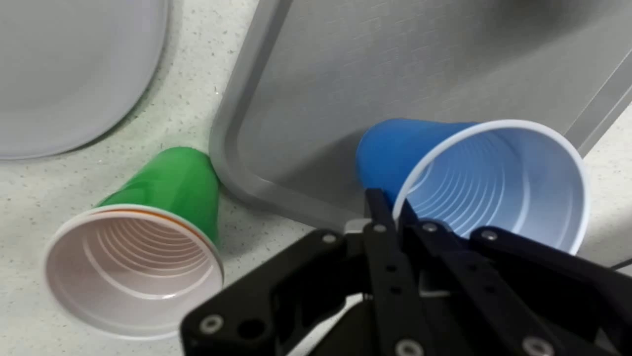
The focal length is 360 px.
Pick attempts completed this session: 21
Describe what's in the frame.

A black gripper is at a blue cup with a white interior over a gray tray, with a green cup lying on its side and part of a gray plate on a speckled light countertop.

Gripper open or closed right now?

It looks closed on the rim of the blue cup.

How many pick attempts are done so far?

21 pick attempts are done.

For my depth test, please say which of the blue plastic cup at pixel (499, 173) and the gray serving tray at pixel (316, 83) is the farther object.

The gray serving tray

What depth does the camera see the spot at pixel (198, 169) at? Report lengths in inches.

~10.6 in

